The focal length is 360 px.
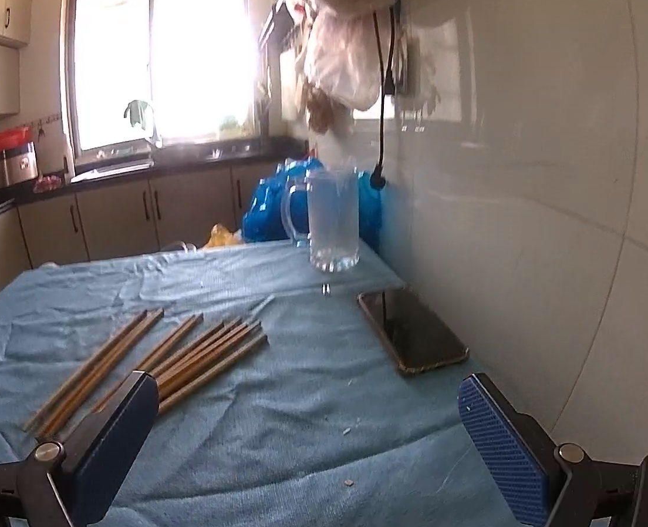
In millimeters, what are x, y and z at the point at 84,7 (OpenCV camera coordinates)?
(-1472, -1622, 1450)

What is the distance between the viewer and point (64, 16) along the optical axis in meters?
1.363

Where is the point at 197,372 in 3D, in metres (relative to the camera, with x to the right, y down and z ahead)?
(-0.125, 0.108, 0.332)

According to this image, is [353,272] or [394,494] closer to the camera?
[394,494]

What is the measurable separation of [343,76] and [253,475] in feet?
2.485

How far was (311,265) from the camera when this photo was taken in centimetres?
58.3

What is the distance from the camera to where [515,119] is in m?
0.380

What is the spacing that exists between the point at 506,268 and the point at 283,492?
389mm

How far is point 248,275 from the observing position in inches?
21.50

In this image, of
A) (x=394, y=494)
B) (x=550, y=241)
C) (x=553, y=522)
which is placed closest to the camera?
(x=553, y=522)

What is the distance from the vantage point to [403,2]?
0.545 m

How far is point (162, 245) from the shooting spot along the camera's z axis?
4.984 feet

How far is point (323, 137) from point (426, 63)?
2.453 ft

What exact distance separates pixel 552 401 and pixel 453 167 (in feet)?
1.227

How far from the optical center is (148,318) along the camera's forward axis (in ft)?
1.382

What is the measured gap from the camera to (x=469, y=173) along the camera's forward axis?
1.624 feet

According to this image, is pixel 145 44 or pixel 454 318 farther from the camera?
pixel 145 44

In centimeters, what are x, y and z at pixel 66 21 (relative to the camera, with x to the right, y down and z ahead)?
(-156.3, -151.2, 140.6)

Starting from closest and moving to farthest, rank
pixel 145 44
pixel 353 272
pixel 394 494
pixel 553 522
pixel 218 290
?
1. pixel 553 522
2. pixel 394 494
3. pixel 218 290
4. pixel 353 272
5. pixel 145 44

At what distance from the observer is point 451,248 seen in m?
0.575

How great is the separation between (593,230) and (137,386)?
1.295 ft

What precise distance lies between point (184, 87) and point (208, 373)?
2017mm

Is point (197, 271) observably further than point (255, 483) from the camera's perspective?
Yes
